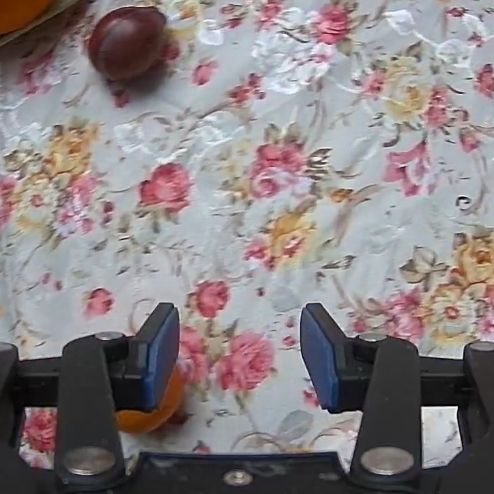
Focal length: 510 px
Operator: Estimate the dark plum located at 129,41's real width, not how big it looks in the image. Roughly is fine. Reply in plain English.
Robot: The dark plum located at 129,41 is roughly 4 cm across.
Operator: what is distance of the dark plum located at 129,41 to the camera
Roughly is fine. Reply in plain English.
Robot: The dark plum located at 129,41 is at a depth of 23 cm.
